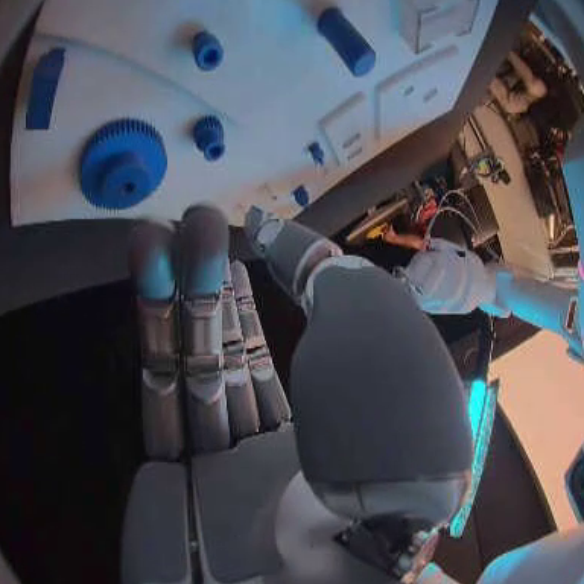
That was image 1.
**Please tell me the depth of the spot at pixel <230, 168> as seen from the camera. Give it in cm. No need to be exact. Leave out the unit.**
18

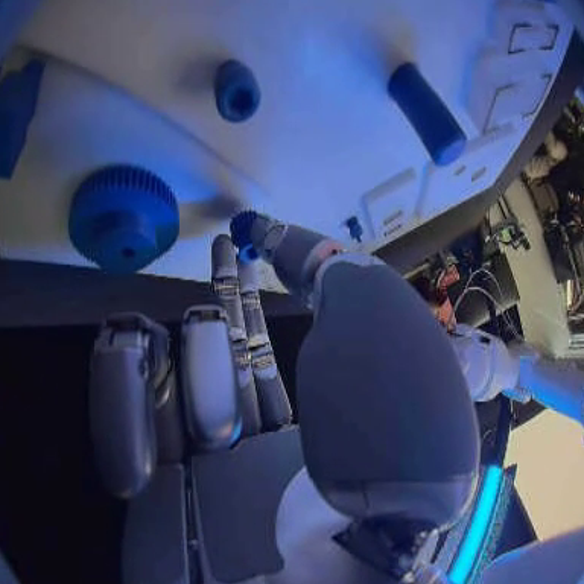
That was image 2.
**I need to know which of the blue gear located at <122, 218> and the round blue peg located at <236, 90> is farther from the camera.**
blue gear

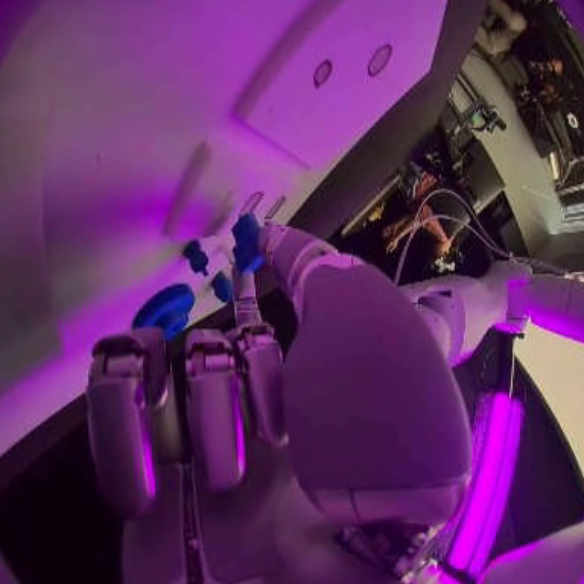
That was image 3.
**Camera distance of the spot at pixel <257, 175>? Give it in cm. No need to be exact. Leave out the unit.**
13

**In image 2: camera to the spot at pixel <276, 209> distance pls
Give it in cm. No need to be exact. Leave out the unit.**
15

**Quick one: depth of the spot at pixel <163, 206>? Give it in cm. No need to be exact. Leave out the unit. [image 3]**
9

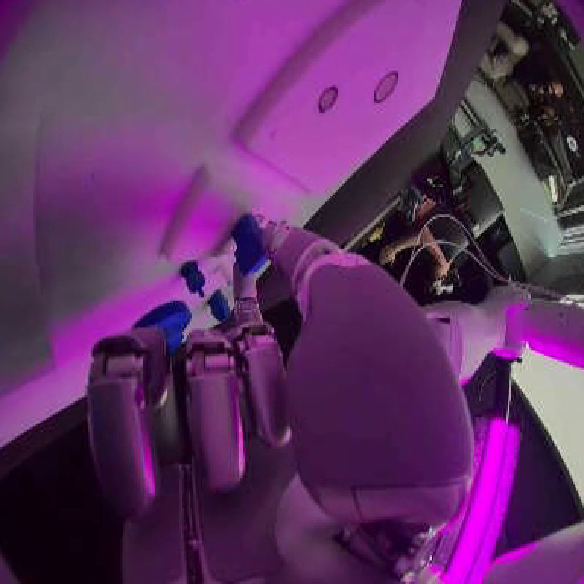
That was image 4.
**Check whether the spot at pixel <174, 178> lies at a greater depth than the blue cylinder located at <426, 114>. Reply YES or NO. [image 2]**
YES

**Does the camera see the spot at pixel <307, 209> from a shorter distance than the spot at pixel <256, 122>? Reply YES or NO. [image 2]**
NO

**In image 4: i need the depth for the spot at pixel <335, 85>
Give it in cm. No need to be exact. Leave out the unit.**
8

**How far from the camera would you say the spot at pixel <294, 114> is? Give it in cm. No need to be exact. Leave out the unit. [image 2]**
8

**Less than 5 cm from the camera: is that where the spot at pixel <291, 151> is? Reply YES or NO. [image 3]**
NO

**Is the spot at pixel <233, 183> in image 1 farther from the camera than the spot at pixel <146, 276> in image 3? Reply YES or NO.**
YES

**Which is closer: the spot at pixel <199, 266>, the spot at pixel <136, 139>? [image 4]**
spot at pixel <136, 139>

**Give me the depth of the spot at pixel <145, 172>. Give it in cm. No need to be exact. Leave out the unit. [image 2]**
8

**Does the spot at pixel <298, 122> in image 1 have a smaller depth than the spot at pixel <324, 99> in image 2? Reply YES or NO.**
NO

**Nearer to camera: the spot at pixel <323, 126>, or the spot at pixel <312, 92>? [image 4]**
spot at pixel <312, 92>

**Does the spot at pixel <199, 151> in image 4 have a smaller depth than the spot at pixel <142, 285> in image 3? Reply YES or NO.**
YES

